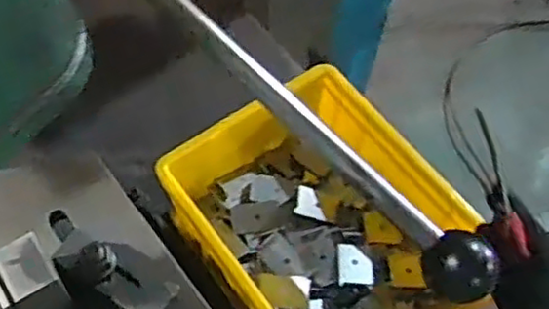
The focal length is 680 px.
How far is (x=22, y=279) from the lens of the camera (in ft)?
1.407

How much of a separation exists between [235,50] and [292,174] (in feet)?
1.859

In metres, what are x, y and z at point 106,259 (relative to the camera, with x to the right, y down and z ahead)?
(-0.121, 0.076, 0.477)

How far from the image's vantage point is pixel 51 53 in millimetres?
208

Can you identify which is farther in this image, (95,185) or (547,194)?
(547,194)

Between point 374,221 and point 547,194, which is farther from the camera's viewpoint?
point 547,194

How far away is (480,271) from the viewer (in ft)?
0.966

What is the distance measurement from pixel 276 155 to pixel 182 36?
26.6 cm

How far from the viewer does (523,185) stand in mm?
1742

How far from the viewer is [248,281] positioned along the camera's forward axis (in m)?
0.702

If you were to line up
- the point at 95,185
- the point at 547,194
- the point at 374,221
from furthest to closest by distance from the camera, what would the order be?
the point at 547,194 → the point at 374,221 → the point at 95,185

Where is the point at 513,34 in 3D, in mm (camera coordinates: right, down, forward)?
(600, -303, 1813)

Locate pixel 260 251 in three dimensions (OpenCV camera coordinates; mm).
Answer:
(-17, 116, 803)

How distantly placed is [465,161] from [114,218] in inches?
54.46

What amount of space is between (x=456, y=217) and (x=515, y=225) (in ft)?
0.506

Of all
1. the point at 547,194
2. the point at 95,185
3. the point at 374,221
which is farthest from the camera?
the point at 547,194

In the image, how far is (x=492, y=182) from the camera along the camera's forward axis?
5.611ft

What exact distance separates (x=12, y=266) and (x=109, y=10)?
633 mm

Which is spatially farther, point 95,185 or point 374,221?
point 374,221

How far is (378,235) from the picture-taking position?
2.766ft

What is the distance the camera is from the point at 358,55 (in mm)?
1430

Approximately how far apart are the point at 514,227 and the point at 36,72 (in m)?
0.505

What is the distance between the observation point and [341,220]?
82.1 centimetres
